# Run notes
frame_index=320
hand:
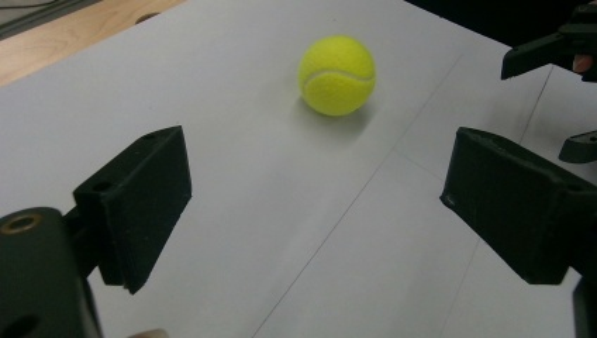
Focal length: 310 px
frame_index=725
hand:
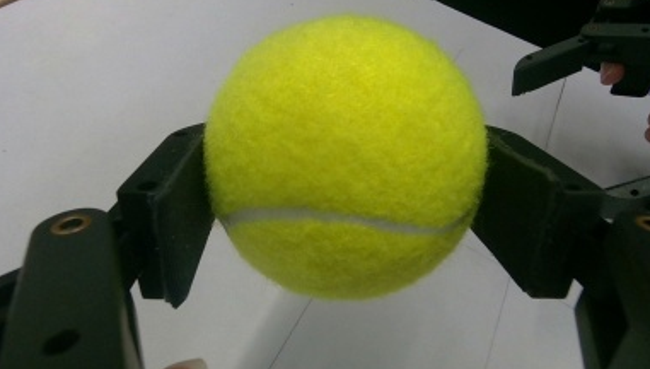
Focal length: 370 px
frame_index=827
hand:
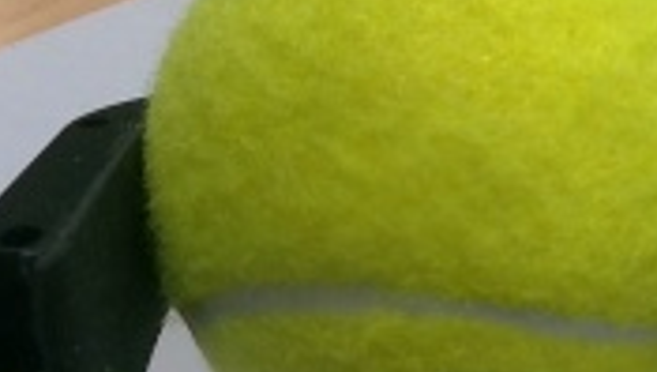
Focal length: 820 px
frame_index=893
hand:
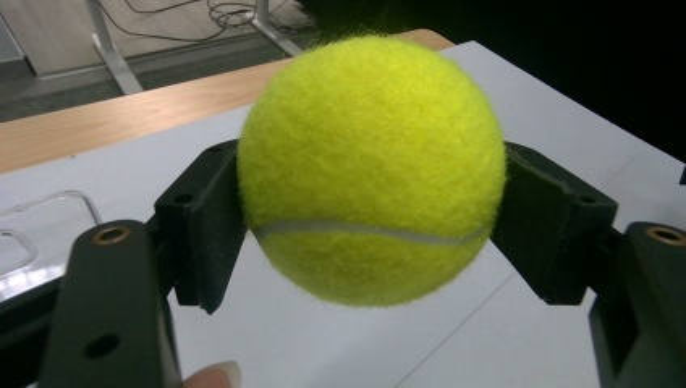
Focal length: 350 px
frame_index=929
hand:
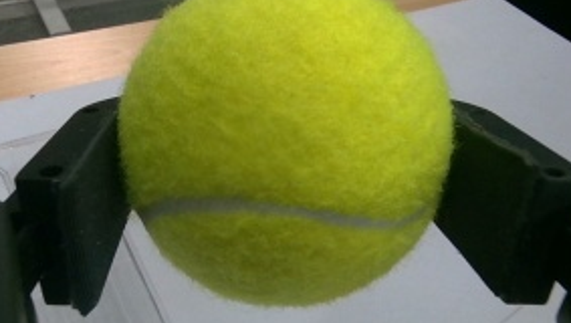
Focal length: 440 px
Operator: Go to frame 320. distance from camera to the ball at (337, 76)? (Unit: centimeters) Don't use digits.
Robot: twenty-three centimetres
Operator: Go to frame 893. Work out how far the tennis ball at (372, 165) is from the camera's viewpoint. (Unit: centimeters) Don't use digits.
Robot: seven centimetres
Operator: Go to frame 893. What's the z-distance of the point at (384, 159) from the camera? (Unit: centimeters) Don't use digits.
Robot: seven centimetres
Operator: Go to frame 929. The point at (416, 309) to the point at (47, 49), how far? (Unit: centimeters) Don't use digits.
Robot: thirty-seven centimetres
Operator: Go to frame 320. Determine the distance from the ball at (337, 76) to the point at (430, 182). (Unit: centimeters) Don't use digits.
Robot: twelve centimetres
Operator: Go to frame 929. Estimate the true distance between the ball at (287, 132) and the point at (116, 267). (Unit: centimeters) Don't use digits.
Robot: twenty centimetres
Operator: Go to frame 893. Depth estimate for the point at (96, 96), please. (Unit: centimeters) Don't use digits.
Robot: one hundred thirty-four centimetres
